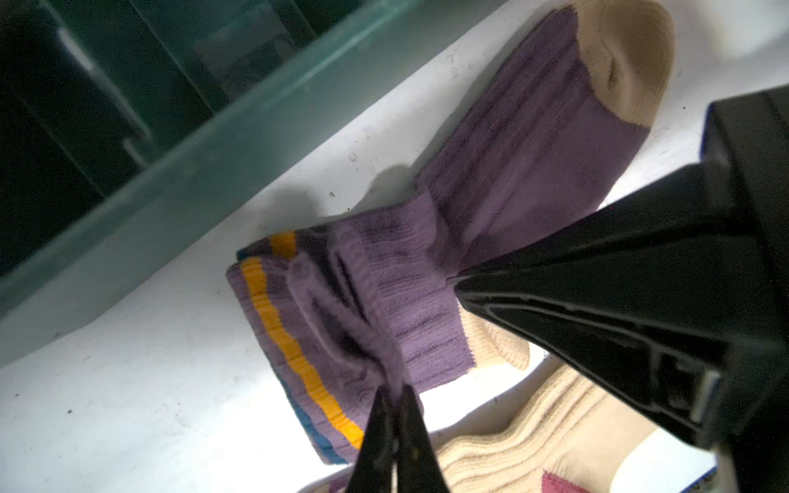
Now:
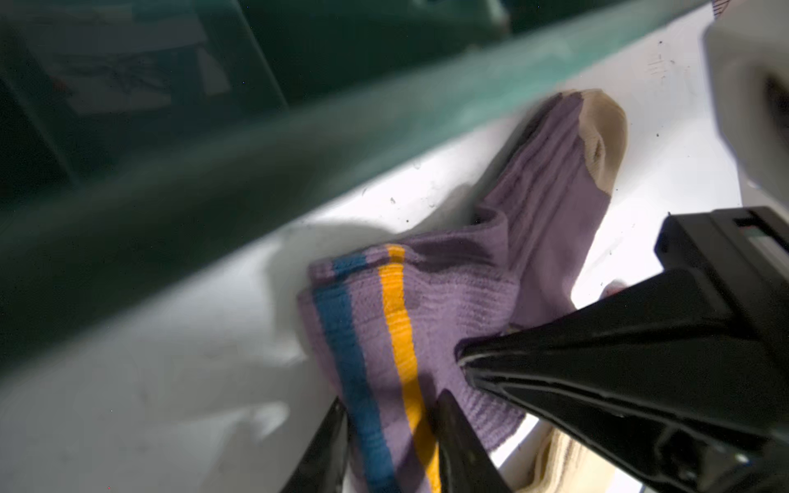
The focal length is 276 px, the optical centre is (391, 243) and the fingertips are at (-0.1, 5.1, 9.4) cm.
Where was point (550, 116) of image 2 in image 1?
[520, 50]
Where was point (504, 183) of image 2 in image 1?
[445, 151]
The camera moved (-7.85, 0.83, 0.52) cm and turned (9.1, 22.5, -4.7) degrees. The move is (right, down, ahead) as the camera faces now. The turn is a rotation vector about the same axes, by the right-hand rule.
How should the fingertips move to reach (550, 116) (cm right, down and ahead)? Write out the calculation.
Match in image 1: (520, 50)
Lens distortion: small
With the camera's turn undone = (520, 50) rotated by (-9.1, -22.5, 4.7) degrees = (409, 129)
Shift in x = 409 - 550 = -141 px
Pixels from centre = 409 - 391 = 18 px
Depth = (focal length × move right - pixels from centre × move ahead) / shift = (276 × (-7.85) - 18 × 0.52) / (-141) = (-2166.6 - 9.36) / (-141) = -2175.96 / (-141) = 15.4 cm
Right of the camera ≈ 8.8 cm
Down from the camera ≈ -6.7 cm
Offset = (right, down, depth) - fingertips = (8.8, -6.7, 15.4) - (-0.1, 5.1, 9.4) = (8.9, -11.8, 6.0) cm
Between the fingers? no
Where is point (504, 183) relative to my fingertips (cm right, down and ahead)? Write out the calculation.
Match in image 1: (445, 151)
Lens distortion: small
With the camera's turn undone = (445, 151) rotated by (-9.1, -22.5, 4.7) degrees = (340, 198)
Shift in x = 340 - 504 = -164 px
Pixels from centre = 340 - 391 = -51 px
Depth = (focal length × move right - pixels from centre × move ahead) / shift = (276 × (-7.85) - (-51) × 0.52) / (-164) = (-2166.6 - (-26.52)) / (-164) = -2140.08 / (-164) = 13.0 cm
Right of the camera = (x - centre x) × depth / focal length = (504 - 391) × 13.0 / 276 = 5.3 cm
Down from the camera = (y - centre y) × depth / focal length = (183 - 243) × 13.0 / 276 = -2.8 cm
Offset = (right, down, depth) - fingertips = (5.3, -2.8, 13.0) - (-0.1, 5.1, 9.4) = (5.4, -7.9, 3.6) cm
Between the fingers? no
